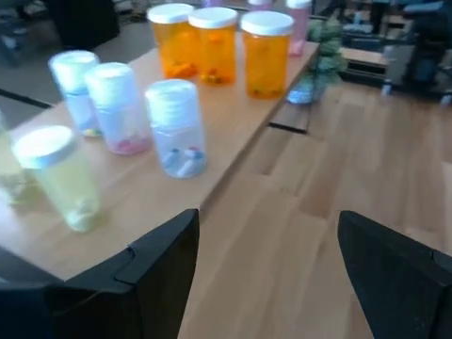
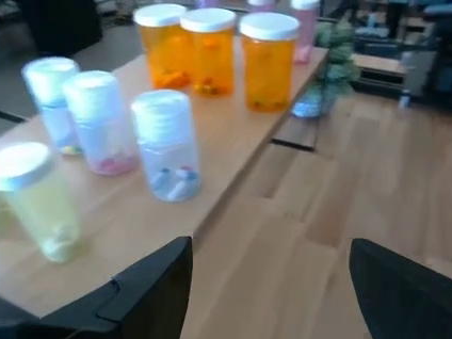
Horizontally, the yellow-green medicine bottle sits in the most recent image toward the left.
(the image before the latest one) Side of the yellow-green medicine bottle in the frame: left.
